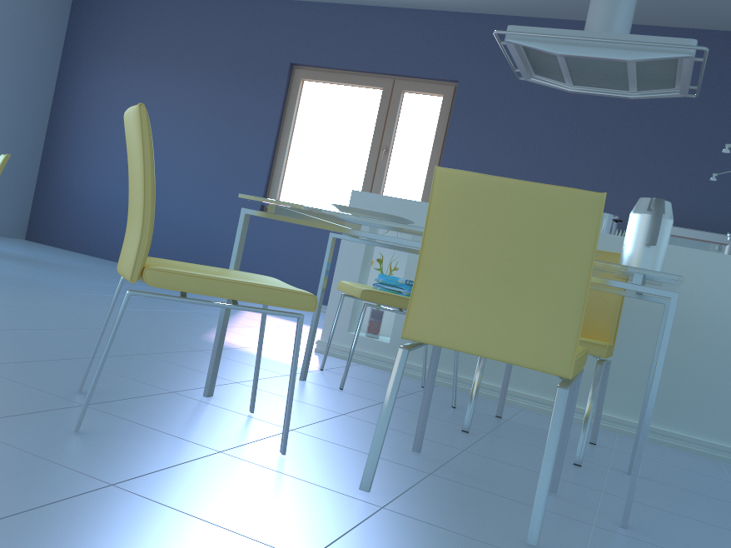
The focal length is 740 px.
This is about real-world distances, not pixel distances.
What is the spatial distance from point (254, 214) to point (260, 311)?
0.53m

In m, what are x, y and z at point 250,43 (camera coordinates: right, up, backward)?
(-0.99, 1.98, -6.35)

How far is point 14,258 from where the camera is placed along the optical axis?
5028 millimetres

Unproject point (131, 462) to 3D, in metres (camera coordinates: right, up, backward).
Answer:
(-0.45, -0.37, -1.42)

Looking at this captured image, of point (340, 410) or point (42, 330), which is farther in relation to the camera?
point (42, 330)

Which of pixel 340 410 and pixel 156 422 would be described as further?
pixel 340 410

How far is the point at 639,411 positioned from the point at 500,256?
1847mm

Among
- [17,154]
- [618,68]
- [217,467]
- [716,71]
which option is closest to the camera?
[217,467]

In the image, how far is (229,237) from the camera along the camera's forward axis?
6308mm

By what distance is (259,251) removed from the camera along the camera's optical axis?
20.3 feet

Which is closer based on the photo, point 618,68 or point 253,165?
point 618,68

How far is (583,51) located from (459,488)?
220cm

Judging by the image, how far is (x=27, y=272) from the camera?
433cm

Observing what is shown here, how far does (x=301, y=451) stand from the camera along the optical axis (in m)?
1.76

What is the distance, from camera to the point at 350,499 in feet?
4.87

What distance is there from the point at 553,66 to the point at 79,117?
499cm

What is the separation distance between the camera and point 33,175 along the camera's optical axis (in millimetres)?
7068

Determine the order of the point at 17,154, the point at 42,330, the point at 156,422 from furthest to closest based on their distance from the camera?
the point at 17,154
the point at 42,330
the point at 156,422

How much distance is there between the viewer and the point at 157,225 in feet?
21.6

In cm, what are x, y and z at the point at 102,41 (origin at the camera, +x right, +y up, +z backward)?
(-247, 218, -692)

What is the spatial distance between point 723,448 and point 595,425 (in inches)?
24.9

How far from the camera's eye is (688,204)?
504 centimetres

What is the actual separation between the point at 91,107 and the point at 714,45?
529 centimetres
